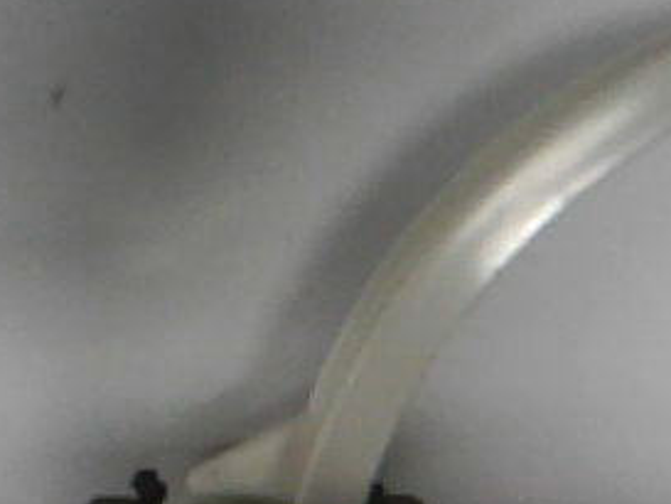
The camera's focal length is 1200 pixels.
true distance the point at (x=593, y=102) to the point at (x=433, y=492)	5.0 cm.
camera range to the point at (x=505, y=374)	14.2 cm.
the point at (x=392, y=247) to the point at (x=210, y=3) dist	3.4 cm.
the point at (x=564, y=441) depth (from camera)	14.5 cm.
